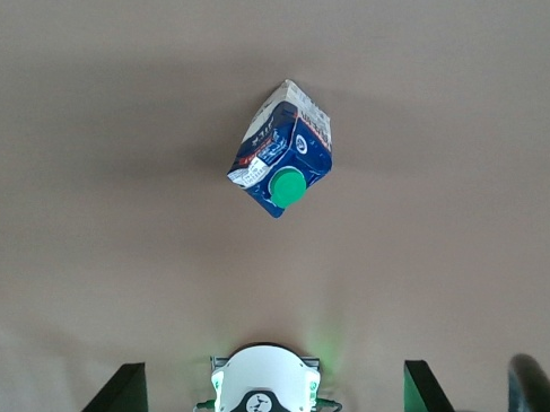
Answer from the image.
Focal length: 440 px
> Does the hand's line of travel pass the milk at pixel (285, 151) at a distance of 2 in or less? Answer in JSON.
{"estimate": false}
